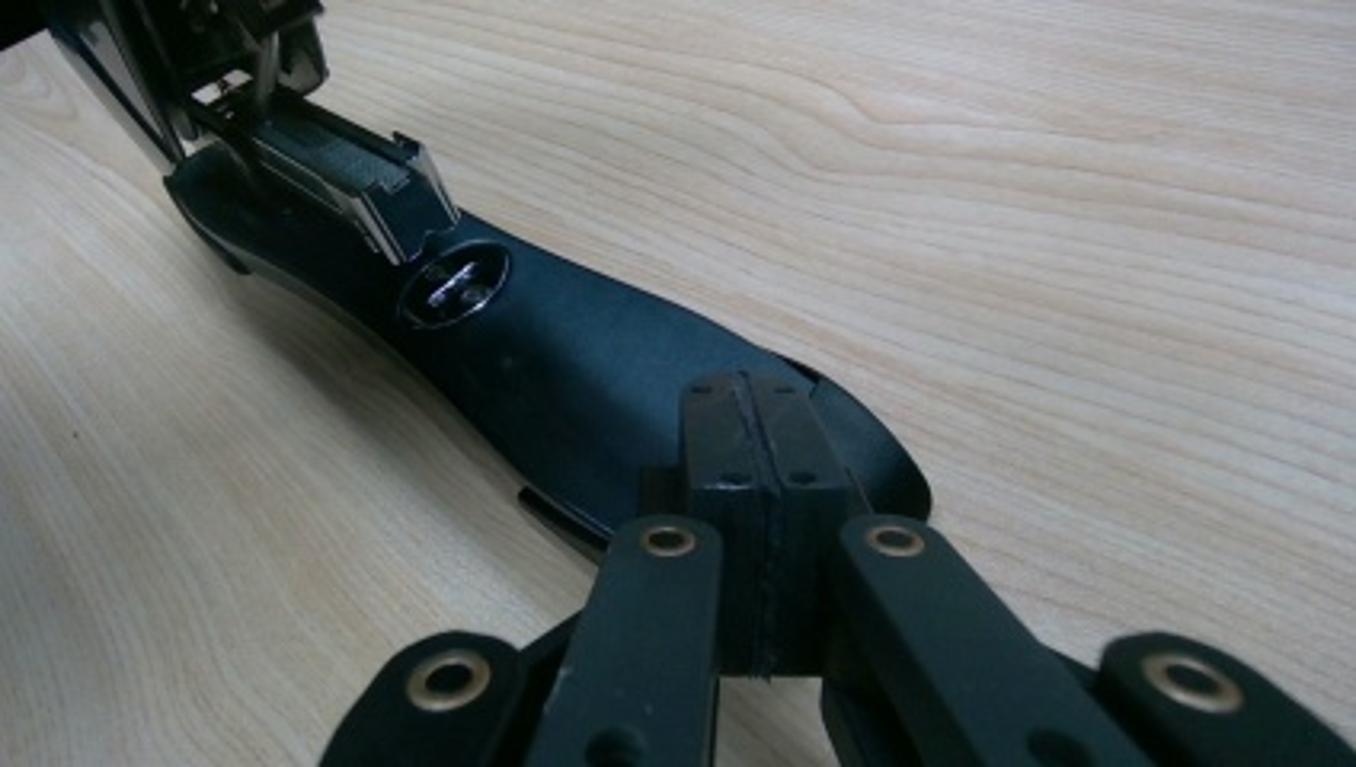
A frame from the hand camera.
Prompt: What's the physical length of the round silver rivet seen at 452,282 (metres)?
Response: About 0.026 m

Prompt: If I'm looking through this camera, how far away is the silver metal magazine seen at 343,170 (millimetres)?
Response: About 141 mm

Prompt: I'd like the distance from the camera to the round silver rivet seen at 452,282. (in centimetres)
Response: About 15.5 cm

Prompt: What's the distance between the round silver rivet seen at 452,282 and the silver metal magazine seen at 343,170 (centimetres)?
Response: About 3.1 cm

